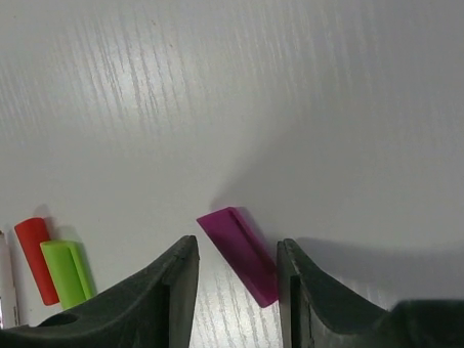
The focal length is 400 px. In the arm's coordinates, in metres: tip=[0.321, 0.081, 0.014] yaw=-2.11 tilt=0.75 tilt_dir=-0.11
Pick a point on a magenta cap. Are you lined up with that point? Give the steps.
Magenta cap: at (226, 226)
Going straight down, the gripper lands at: (245, 240)
Gap right in the picture ≈ -0.008 m
Gap up in the picture ≈ 0.005 m
Picture right, in the arm's axes = (cos(yaw), sin(yaw)) = (cos(-2.11), sin(-2.11)) = (-0.513, -0.858)
Picture up, in the arm's axes = (-sin(yaw), cos(yaw)) = (0.858, -0.513)
Move = gap right * picture right + gap up * picture up = -0.008 * (-0.513, -0.858) + 0.005 * (0.858, -0.513) = (0.008, 0.004) m
New position = tip + move = (0.321, 0.081) + (0.008, 0.004) = (0.329, 0.085) m
Length of the move = sqrt(0.008^2 + 0.004^2) = 0.009 m
Lined up (within 0.02 m)? 0.009 < 0.02, so yes
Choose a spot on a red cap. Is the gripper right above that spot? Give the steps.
Red cap: at (31, 231)
Going straight down, the gripper lands at: (245, 240)
Gap right in the picture ≈ -0.105 m
Gap up in the picture ≈ -0.008 m, ignoring height (the point only appears above the landing spot because of the viewpoint)
Picture right, in the arm's axes = (cos(yaw), sin(yaw)) = (cos(-2.11), sin(-2.11)) = (-0.513, -0.858)
Picture up, in the arm's axes = (-sin(yaw), cos(yaw)) = (0.858, -0.513)
Move = gap right * picture right + gap up * picture up = -0.105 * (-0.513, -0.858) + (-0.008) * (0.858, -0.513) = (0.047, 0.094) m
New position = tip + move = (0.321, 0.081) + (0.047, 0.094) = (0.368, 0.175) m
Length of the move = sqrt(0.047^2 + 0.094^2) = 0.105 m
Lined up (within 0.02 m)? 0.105 >= 0.02, so no
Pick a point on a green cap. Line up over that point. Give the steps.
Green cap: at (62, 255)
Going straight down, the gripper lands at: (245, 240)
Gap right in the picture ≈ -0.089 m
Gap up in the picture ≈ -0.017 m
Picture right, in the arm's axes = (cos(yaw), sin(yaw)) = (cos(-2.11), sin(-2.11)) = (-0.513, -0.858)
Picture up, in the arm's axes = (-sin(yaw), cos(yaw)) = (0.858, -0.513)
Move = gap right * picture right + gap up * picture up = -0.089 * (-0.513, -0.858) + (-0.017) * (0.858, -0.513) = (0.031, 0.085) m
New position = tip + move = (0.321, 0.081) + (0.031, 0.085) = (0.352, 0.166) m
Length of the move = sqrt(0.031^2 + 0.085^2) = 0.090 m
Lined up before moving (within 0.02 m)? 0.090 >= 0.02, so no
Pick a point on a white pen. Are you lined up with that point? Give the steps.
White pen: at (1, 260)
Going straight down, the gripper lands at: (245, 240)
Gap right in the picture ≈ -0.131 m
Gap up in the picture ≈ -0.027 m
Picture right, in the arm's axes = (cos(yaw), sin(yaw)) = (cos(-2.11), sin(-2.11)) = (-0.513, -0.858)
Picture up, in the arm's axes = (-sin(yaw), cos(yaw)) = (0.858, -0.513)
Move = gap right * picture right + gap up * picture up = -0.131 * (-0.513, -0.858) + (-0.027) * (0.858, -0.513) = (0.044, 0.126) m
New position = tip + move = (0.321, 0.081) + (0.044, 0.126) = (0.365, 0.207) m
Length of the move = sqrt(0.044^2 + 0.126^2) = 0.133 m
Lined up (within 0.02 m)? 0.133 >= 0.02, so no
